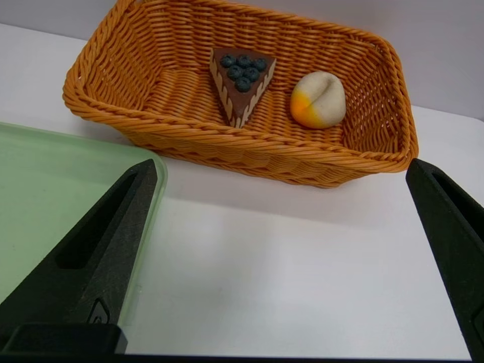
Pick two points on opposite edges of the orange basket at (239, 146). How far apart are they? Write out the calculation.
True size ~ 29.7 cm
Edges: (79, 54), (414, 125)
Size in pixels = sqrt((414 - 79)**2 + (125 - 54)**2) = 342 px
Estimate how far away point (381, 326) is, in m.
0.275
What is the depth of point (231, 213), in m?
0.313
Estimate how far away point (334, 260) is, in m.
0.302
